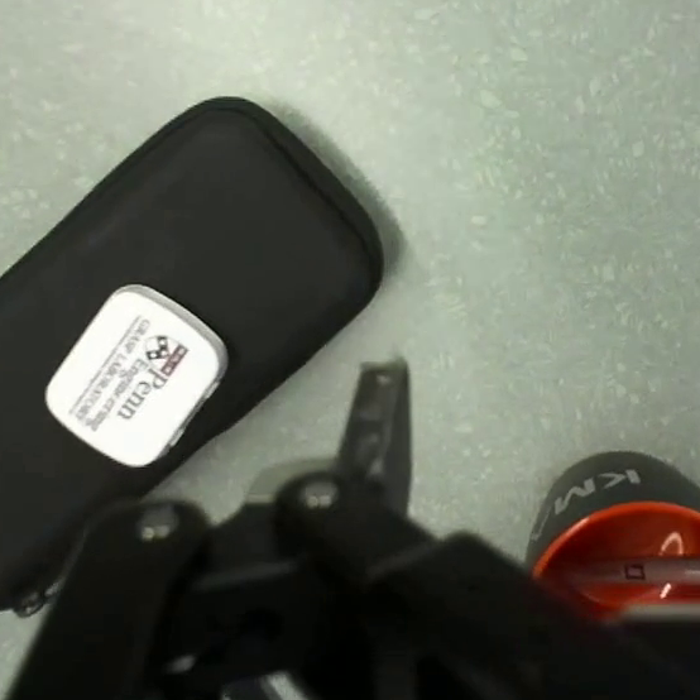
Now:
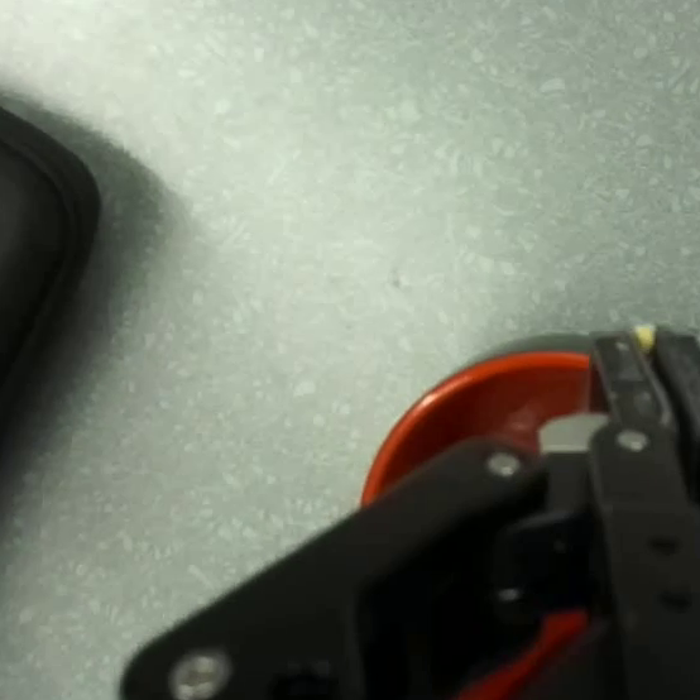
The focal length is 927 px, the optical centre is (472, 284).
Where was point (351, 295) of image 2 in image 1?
[521, 378]
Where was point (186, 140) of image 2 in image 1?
[443, 233]
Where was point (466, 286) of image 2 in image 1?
[602, 400]
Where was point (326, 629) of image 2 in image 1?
on the gripper
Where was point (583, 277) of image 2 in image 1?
[681, 421]
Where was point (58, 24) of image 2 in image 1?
[380, 117]
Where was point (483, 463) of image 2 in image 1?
on the gripper
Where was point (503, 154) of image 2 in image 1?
[660, 324]
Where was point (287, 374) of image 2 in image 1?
[455, 415]
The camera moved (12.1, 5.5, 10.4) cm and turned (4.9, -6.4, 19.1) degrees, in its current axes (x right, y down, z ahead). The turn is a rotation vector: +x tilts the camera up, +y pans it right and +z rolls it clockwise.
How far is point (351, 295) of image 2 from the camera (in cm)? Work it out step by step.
Same point in image 1: (521, 378)
Lens distortion: small
Without the rotation = (521, 378) rotated by (-4.9, 6.4, -19.1) degrees = (668, 420)
Parallax in x = 668 − 351 = 317 px
Pixels from centre = 668 − 472 = 196 px
Depth = (focal length × move right − pixels from centre × move ahead) ÷ parallax = (927 × 12.1 − 196 × 10.4) ÷ 317 = (11216.7 − 2038.4) ÷ 317 = 9178.3 ÷ 317 = 29.0 cm
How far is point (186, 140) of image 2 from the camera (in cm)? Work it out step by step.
Same point in image 1: (443, 233)
Lens distortion: small
Without the rotation = (443, 233) rotated by (-4.9, 6.4, -19.1) degrees = (543, 306)
Parallax in x = 543 − 186 = 357 px
Pixels from centre = 543 − 472 = 71 px
Depth = (focal length × move right − pixels from centre × move ahead) ÷ parallax = (927 × 12.1 − 71 × 10.4) ÷ 357 = (11216.7 − 738.4) ÷ 357 = 10478.3 ÷ 357 = 29.4 cm
